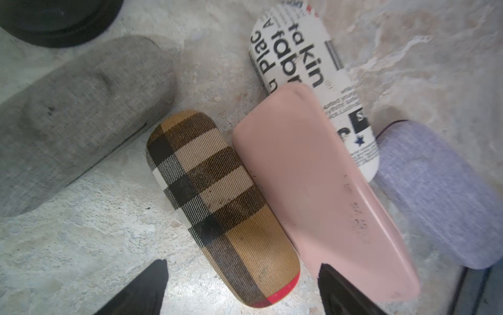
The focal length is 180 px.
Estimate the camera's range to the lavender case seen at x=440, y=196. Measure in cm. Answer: 15.9 centimeters
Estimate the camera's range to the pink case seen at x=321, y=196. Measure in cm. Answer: 12.4 centimeters
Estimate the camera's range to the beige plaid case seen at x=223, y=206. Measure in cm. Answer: 12.7 centimeters
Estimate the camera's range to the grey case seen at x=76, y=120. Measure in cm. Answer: 11.8 centimeters
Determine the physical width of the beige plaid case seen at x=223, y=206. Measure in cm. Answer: 5.9 centimeters
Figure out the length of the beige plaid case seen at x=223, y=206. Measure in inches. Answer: 6.1 inches
